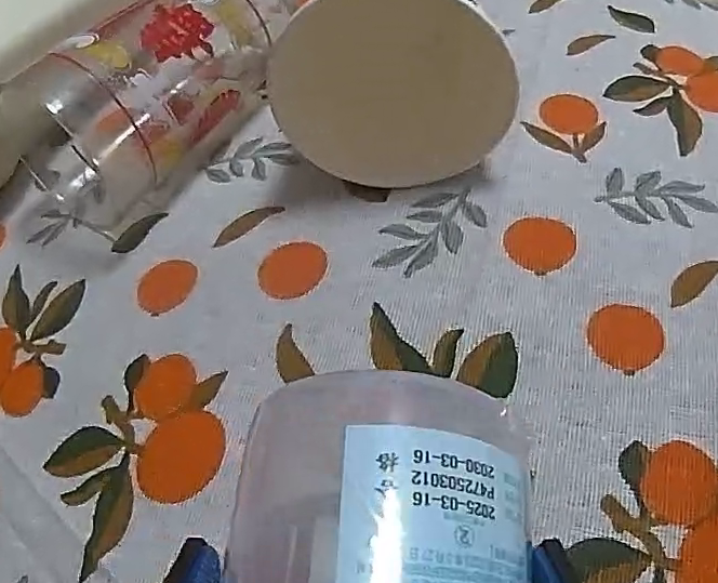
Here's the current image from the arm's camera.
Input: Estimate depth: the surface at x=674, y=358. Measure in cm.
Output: about 15.7 centimeters
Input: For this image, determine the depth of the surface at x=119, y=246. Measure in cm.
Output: about 22.1 centimeters
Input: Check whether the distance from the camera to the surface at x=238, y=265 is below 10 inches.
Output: yes
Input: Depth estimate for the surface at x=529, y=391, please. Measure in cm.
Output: about 16.0 centimeters
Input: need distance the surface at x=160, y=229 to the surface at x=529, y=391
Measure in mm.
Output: about 134 millimeters
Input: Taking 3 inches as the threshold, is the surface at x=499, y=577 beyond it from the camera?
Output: yes
